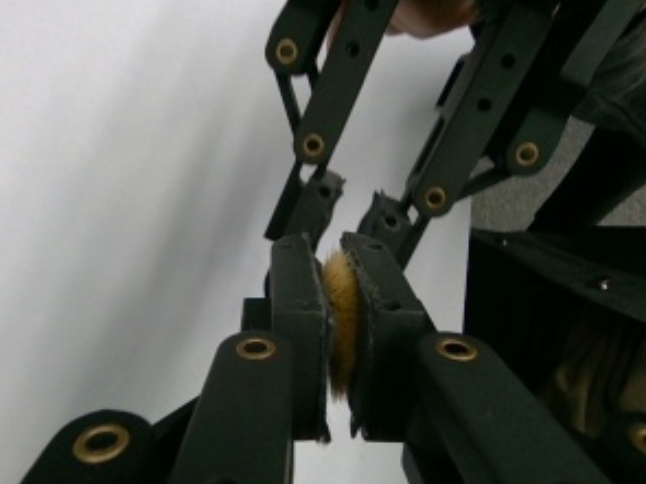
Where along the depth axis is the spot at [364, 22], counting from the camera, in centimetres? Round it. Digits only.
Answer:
12
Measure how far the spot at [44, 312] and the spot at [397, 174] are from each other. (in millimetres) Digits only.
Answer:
211
